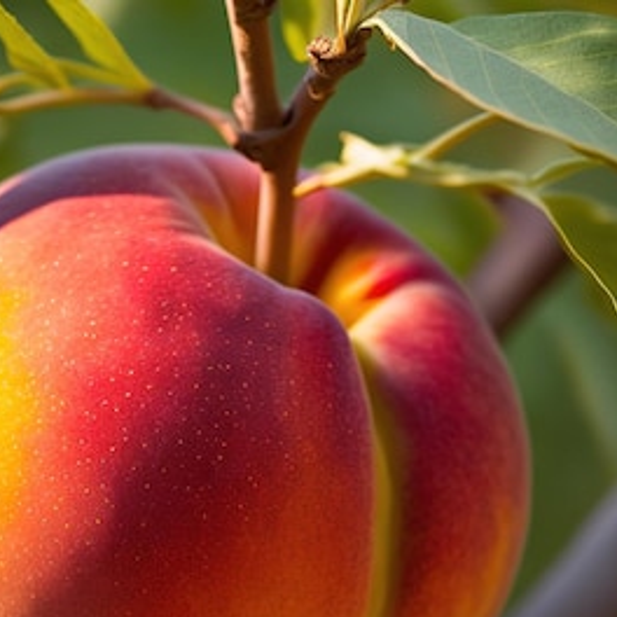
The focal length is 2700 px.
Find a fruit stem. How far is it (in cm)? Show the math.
Location: (281, 125)
Opposite edges: (272, 276), (274, 1)
Apparent size = √((274 − 272)² + (276 − 1)²) = 275 px
Actual size ≈ 3.1 cm
Distance from the camera = focal length × actual size / apparent size = 2700 × 3.1 / 275 = 30.4 cm
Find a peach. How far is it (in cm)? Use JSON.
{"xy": [190, 475], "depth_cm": 28.3}
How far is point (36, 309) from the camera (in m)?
0.29
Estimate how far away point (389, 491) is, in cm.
30.5
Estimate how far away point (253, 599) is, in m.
0.29
